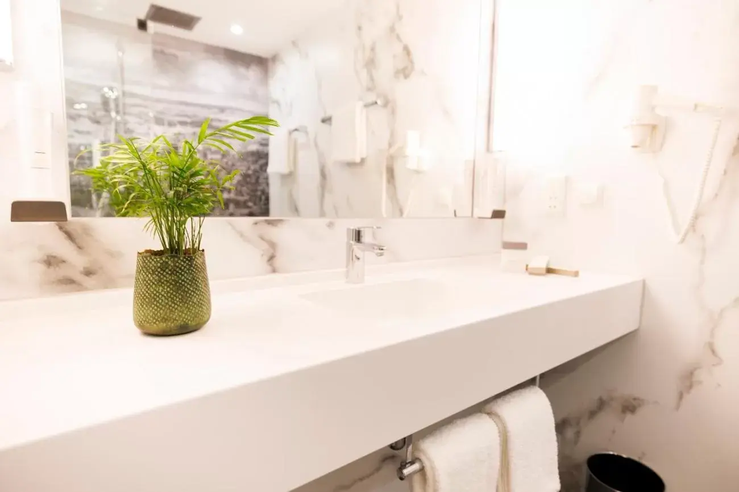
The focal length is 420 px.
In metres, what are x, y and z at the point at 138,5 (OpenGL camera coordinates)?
(-0.45, 0.47, -0.83)

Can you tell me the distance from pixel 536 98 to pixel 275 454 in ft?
4.51

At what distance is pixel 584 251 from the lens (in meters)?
1.33

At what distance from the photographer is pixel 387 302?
1096mm

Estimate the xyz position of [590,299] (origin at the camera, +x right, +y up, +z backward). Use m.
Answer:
(0.51, -0.12, -0.98)

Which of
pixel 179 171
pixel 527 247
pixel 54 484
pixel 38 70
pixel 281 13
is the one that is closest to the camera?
pixel 54 484

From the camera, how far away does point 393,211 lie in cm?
128

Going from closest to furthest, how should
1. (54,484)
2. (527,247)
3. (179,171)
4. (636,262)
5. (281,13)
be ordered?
1. (54,484)
2. (179,171)
3. (281,13)
4. (636,262)
5. (527,247)

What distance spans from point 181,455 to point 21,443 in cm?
13

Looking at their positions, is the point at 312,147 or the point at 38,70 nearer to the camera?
the point at 38,70

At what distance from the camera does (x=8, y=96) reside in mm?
707

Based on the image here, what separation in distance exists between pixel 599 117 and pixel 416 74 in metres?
0.57

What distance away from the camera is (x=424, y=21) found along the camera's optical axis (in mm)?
1365

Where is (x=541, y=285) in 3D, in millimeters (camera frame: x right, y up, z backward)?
(446, -102, -1101)

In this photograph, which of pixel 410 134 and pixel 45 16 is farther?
pixel 410 134

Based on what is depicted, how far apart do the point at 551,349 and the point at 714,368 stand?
1.89ft

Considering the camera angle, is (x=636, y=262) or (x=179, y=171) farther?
(x=636, y=262)

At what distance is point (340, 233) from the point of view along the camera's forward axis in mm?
1143

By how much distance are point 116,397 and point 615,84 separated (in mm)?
1410

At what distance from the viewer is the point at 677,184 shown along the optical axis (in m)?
1.13

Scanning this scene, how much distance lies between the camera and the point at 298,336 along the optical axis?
2.01ft

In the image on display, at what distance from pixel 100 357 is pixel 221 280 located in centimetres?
41

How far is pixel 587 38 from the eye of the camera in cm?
130
